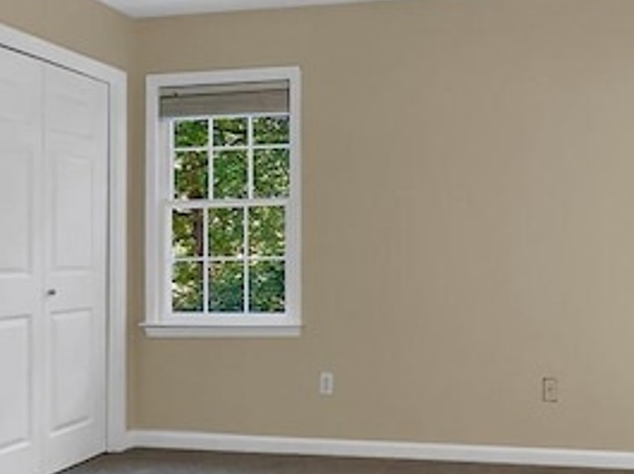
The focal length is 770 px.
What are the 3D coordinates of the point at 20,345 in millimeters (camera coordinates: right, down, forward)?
(-1322, 497, 4002)

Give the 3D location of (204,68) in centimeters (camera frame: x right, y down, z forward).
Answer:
(-60, -97, 459)

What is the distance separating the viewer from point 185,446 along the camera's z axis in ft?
15.1

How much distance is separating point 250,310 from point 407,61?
5.50 ft

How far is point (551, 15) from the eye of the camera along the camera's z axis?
382 centimetres

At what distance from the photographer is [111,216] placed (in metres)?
4.59

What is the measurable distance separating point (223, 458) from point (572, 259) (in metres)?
2.13

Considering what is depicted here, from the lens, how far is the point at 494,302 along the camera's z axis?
3.93m

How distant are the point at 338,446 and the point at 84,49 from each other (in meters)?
2.49

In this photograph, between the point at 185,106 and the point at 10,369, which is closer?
the point at 10,369

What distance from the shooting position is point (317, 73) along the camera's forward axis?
4322mm

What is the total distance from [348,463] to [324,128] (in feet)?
5.86

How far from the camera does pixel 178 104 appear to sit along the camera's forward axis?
15.3ft

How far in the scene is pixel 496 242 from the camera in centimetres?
393

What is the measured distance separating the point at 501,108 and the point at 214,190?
1740 mm

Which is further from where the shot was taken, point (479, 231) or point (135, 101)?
point (135, 101)

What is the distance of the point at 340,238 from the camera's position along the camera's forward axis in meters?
4.25

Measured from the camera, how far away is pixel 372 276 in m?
4.19

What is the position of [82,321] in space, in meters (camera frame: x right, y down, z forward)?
(-1.17, 0.44, 4.43)

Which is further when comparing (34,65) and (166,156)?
(166,156)

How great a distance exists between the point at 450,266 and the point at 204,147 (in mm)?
1647
